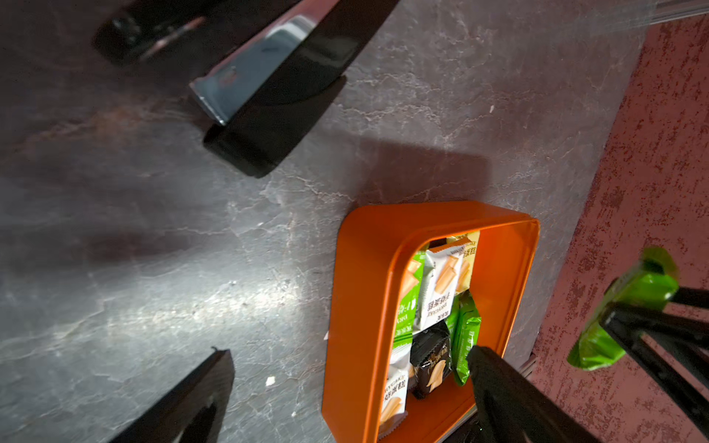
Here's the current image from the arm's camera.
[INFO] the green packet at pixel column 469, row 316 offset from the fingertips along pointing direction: 12.0 cm
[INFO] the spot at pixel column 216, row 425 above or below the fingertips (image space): below
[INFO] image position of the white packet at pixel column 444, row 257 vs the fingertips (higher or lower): higher
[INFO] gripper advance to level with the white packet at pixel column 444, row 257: 9.8 cm
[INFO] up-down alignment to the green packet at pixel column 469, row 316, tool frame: down: 10.6 cm
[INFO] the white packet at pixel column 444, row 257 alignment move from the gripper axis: right: 7.2 cm, down: 2.4 cm
